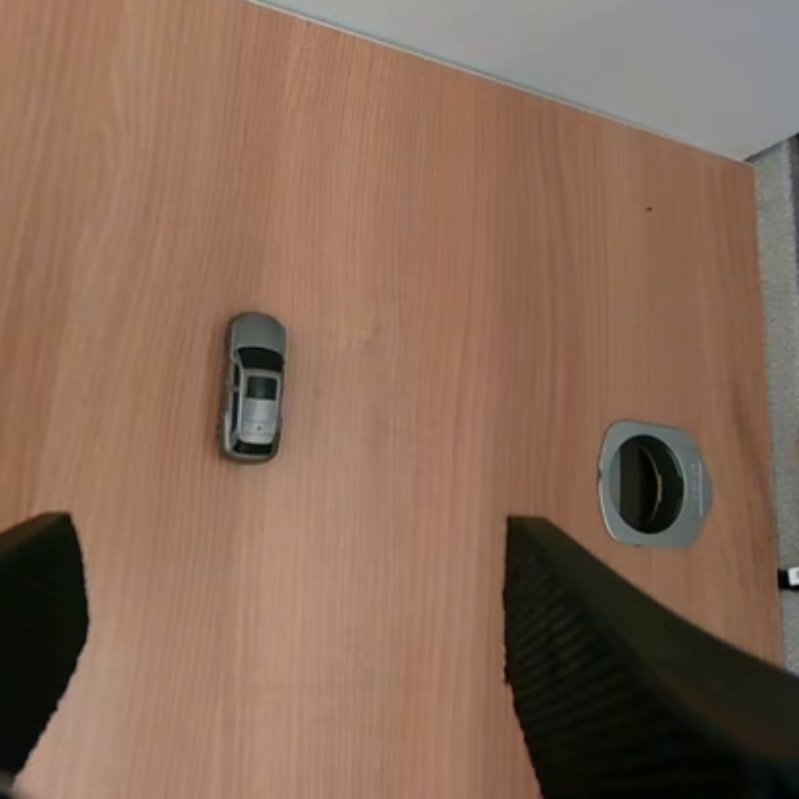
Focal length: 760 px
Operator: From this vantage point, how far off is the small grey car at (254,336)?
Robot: 341 mm
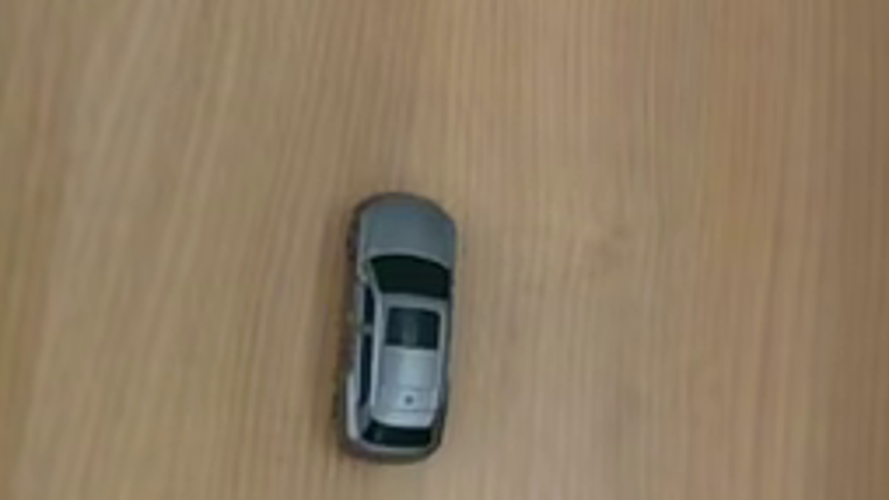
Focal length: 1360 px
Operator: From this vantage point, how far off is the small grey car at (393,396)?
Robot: 328 mm
